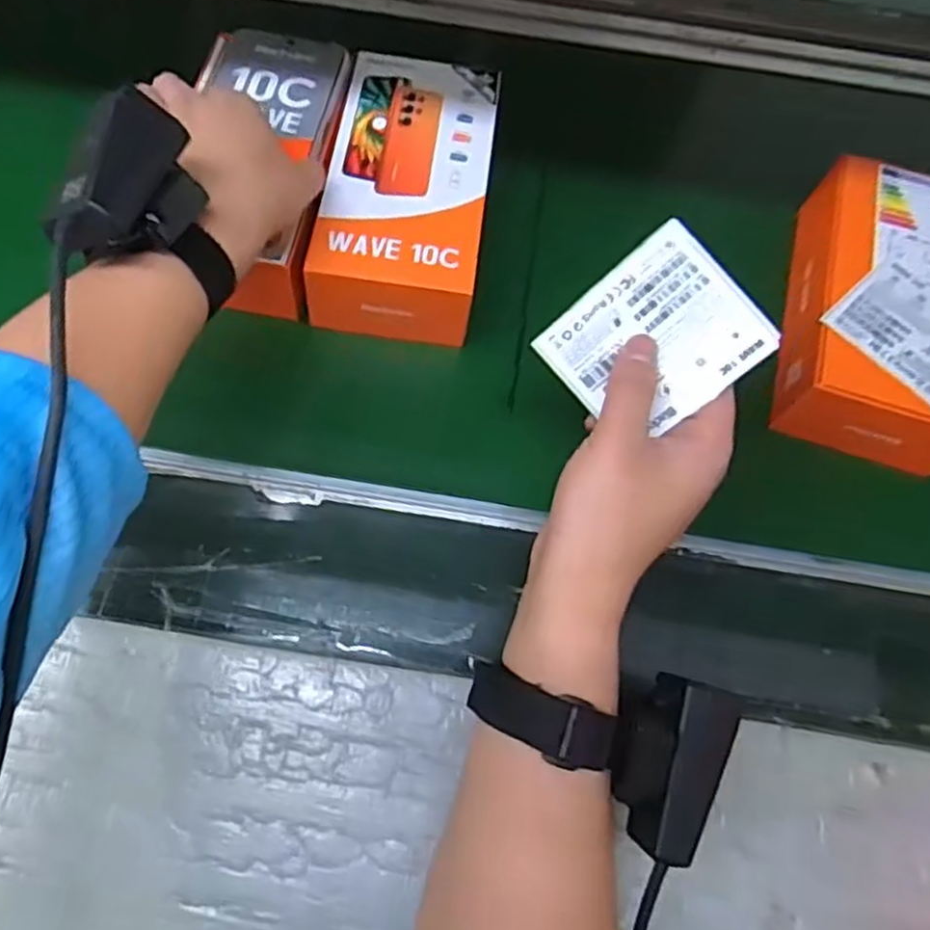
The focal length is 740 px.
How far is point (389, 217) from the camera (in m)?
0.456
